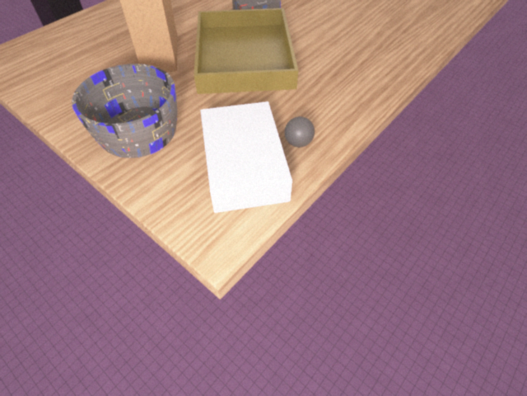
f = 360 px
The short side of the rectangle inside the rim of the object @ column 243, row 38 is 15.4 cm.
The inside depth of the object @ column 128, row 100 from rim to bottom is 6.6 cm.
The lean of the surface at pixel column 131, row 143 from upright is 9 degrees.
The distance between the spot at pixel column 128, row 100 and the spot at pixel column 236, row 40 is 24.8 cm.
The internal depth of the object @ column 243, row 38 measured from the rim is 3.0 cm.
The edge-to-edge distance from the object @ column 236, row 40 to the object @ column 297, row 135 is 10.5 cm.
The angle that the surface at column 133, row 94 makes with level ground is 78 degrees.
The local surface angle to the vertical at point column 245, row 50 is 90 degrees.
